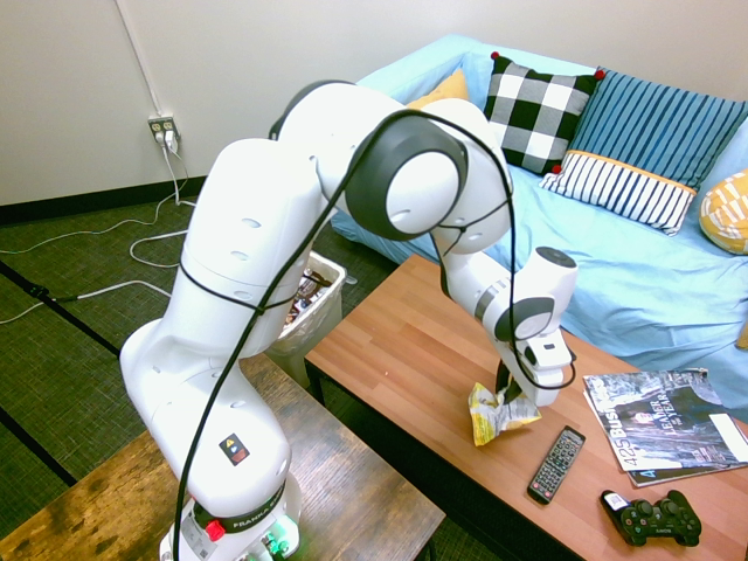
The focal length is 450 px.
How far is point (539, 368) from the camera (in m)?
0.739
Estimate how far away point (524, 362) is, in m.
0.807
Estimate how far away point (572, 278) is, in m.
0.710
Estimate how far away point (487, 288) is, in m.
0.703
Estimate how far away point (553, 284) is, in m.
0.698
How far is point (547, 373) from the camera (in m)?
0.751
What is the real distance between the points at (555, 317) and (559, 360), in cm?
7.1
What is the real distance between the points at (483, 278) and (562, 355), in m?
0.192
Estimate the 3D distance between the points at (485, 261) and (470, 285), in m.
0.054
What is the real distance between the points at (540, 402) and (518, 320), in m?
0.188
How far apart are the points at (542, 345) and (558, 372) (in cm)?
5.1
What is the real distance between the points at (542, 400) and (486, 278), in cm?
23.7
